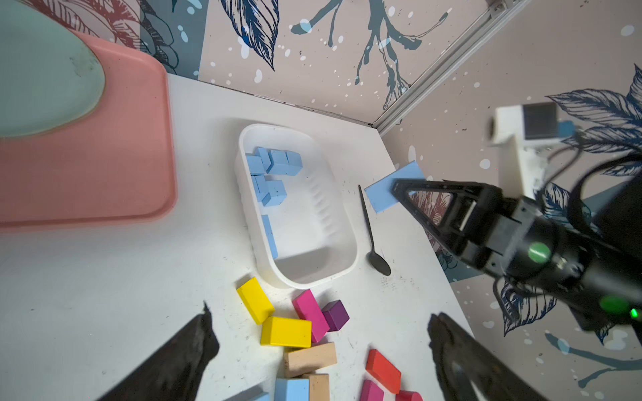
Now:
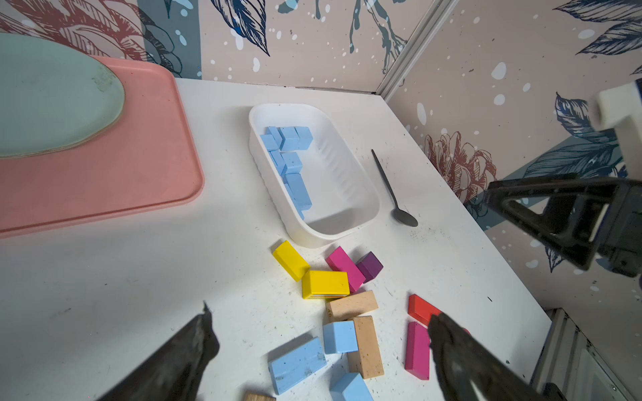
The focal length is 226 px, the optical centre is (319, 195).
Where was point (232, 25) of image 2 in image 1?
[240, 33]
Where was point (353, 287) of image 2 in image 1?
[316, 338]
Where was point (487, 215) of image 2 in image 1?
[456, 267]
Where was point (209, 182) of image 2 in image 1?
[182, 199]
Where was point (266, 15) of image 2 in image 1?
[278, 31]
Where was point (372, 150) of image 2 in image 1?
[359, 186]
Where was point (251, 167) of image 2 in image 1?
[232, 187]
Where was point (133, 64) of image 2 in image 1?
[122, 50]
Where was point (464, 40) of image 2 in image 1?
[463, 99]
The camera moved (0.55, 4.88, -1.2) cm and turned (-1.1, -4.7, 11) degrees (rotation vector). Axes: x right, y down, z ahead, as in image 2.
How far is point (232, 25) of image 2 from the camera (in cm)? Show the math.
Match in image 1: (240, 33)
Lens distortion: small, but non-square pixels can throw off triangulation
Estimated depth ≈ 42.4 cm
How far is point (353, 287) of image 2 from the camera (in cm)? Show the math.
Match in image 1: (316, 338)
Lens distortion: small, but non-square pixels can throw off triangulation
Estimated depth ≈ 32.3 cm
